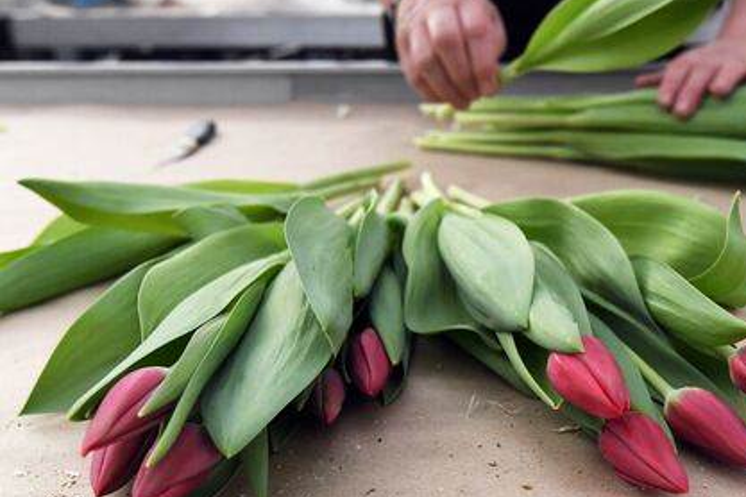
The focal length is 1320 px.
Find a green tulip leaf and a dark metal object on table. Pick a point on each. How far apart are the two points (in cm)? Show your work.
Green tulip leaf: pixel (265, 365), depth ≈ 68.1 cm
Dark metal object on table: pixel (192, 142), depth ≈ 119.8 cm
Difference in the image plane ≈ 21.3 cm
Depth difference = 119.8 − 68.1 = 51.7 cm
Straight-line distance = √(difference in the image plane² + depth difference²) = √(21.3² + 51.7²) = 55.9 cm
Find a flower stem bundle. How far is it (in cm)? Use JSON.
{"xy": [707, 136], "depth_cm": 105.0}
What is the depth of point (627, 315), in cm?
74.5
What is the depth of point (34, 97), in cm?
142.1
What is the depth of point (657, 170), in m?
1.090
